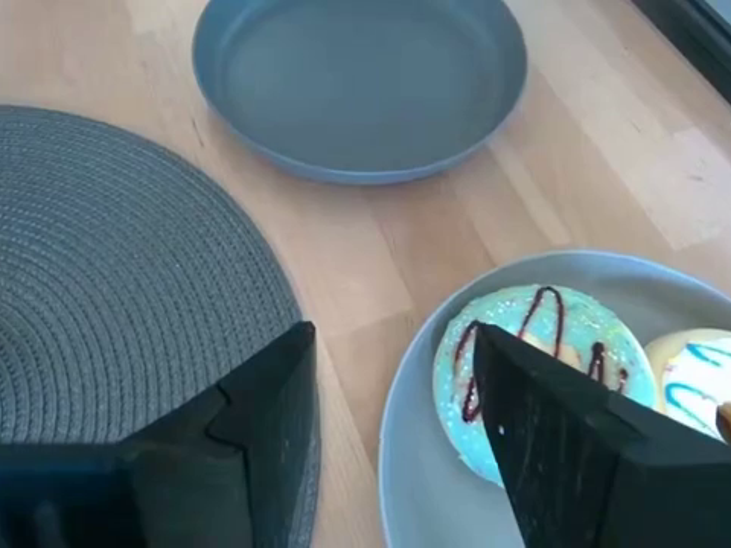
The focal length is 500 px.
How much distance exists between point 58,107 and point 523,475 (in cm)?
31.5

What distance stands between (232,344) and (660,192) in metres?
0.241

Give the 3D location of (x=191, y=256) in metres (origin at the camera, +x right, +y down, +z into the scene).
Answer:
(-0.086, -0.009, 0.241)

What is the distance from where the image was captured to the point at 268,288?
0.772 feet

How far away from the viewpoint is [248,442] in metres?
0.060

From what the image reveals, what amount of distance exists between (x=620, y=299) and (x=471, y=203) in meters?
0.087

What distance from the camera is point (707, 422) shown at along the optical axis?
188 mm

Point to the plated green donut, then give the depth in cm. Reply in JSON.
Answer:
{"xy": [513, 317], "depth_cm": 19.9}

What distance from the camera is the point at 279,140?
0.273 meters

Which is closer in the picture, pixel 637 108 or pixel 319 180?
pixel 319 180

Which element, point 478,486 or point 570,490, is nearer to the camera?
point 570,490

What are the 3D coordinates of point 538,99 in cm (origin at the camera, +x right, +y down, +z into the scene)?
(10.5, -10.6, 30.2)

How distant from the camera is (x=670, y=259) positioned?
0.256 metres

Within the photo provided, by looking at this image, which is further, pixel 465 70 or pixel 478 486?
pixel 465 70

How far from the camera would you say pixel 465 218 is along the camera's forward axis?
0.854 ft

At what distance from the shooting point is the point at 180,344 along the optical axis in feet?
0.725

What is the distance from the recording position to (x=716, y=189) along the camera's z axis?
0.910ft

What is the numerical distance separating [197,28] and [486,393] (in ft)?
0.936
